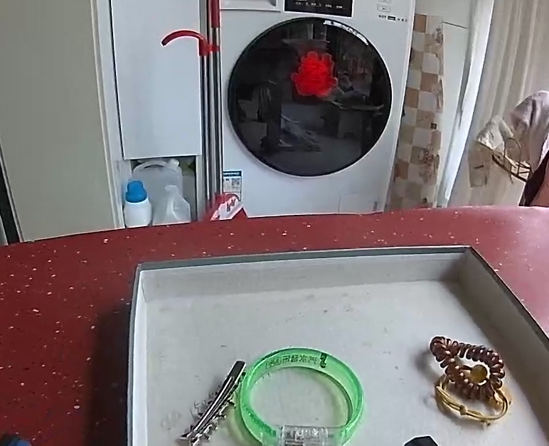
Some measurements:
In terms of distance from the camera, does point [13, 327] exceed point [352, 421]?
Answer:
yep
is point [38, 410] behind point [475, 35] depth-wise
Answer:
nope
How far apart, point to point, are point [408, 56] and point [332, 122]? In centimeters, please. Tell me briefly.
Answer:
~32.9 centimetres
Please determine whether point [276, 316] is closer to the camera than point [332, 122].
Answer:
yep
